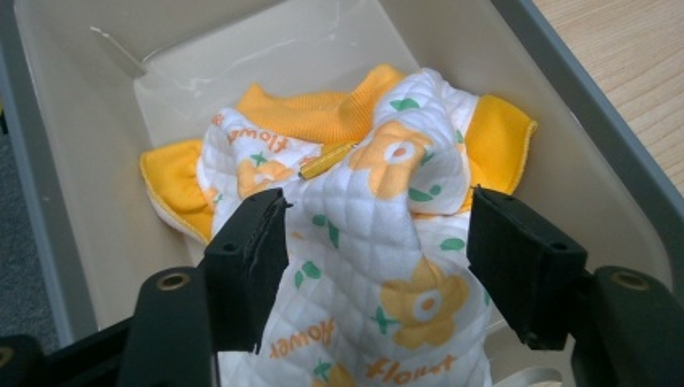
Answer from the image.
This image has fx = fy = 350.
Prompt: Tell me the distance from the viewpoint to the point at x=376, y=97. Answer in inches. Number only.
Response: 6.1

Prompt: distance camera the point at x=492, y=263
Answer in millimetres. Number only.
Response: 85

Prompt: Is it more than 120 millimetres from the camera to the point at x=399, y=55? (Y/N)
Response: Y

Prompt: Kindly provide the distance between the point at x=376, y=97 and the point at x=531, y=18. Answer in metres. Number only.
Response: 0.065

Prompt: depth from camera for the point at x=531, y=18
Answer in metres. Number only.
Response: 0.130

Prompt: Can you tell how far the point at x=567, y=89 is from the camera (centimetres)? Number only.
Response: 12.7

